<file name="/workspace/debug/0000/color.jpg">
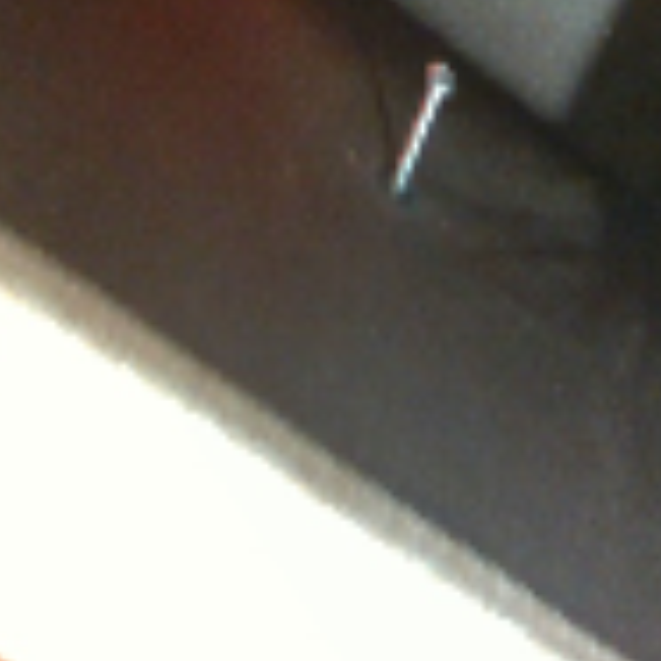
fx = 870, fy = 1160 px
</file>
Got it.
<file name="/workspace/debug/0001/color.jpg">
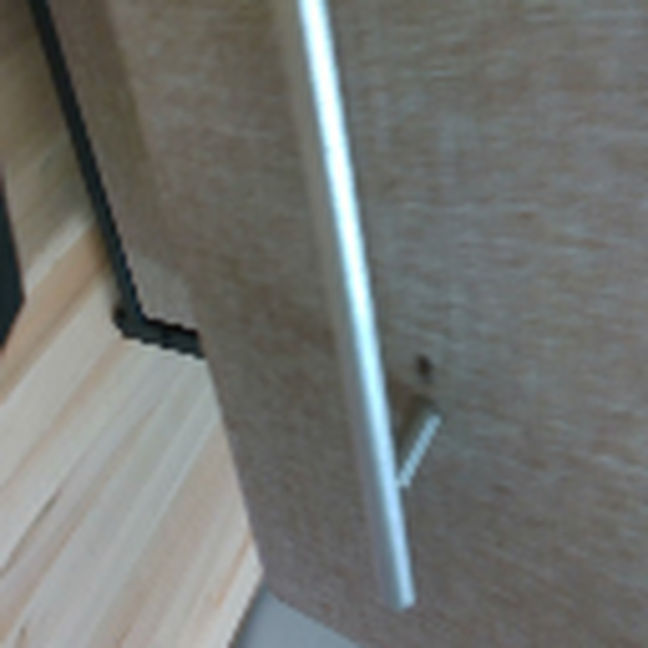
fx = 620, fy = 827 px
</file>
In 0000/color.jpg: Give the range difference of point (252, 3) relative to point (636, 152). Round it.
-7 cm
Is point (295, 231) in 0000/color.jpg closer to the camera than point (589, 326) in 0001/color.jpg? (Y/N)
N
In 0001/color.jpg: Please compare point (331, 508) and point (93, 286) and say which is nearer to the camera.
Point (331, 508)
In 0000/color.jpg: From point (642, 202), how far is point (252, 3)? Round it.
15 cm
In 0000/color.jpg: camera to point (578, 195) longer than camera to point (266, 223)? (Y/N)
Y
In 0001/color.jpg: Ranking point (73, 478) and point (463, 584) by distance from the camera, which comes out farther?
Point (73, 478)
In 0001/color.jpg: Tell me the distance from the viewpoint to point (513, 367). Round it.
17 cm
